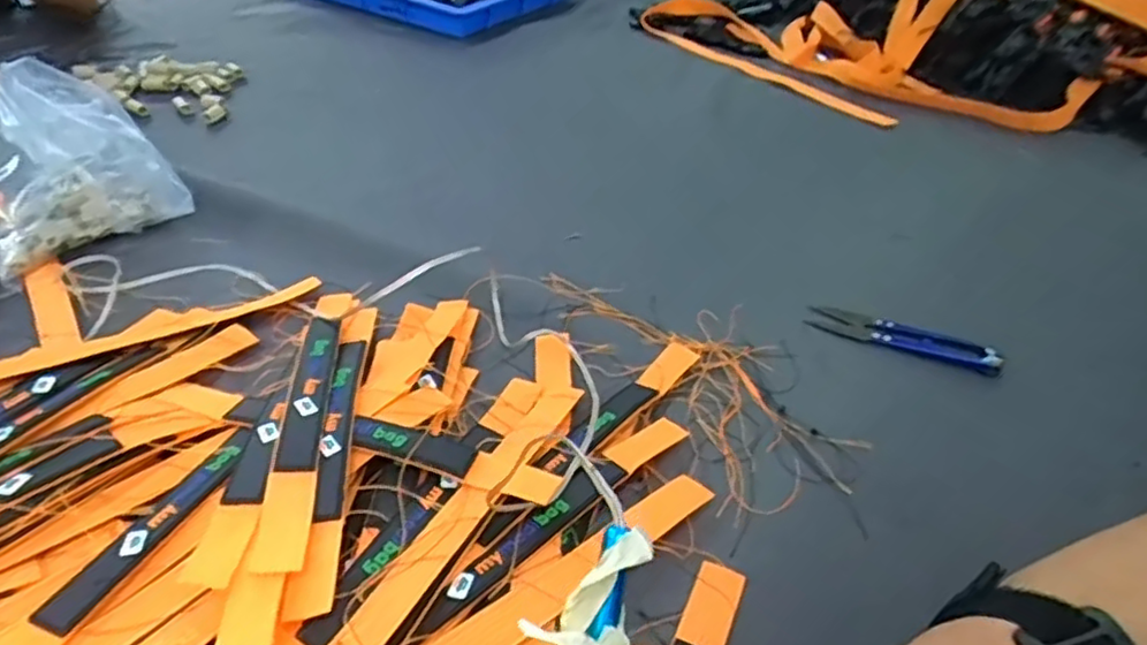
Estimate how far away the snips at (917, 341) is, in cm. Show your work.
Endpoints: (808, 310), (1005, 361)
Actual span ≈ 13.3 cm
Apparent span = sqrt((1005 - 808)^2 + (361 - 310)^2) = 203 px
Focal length ≈ 720 px
Distance = focal length * actual span / apparent span = 720 * 13.3 / 203 = 47.2 cm
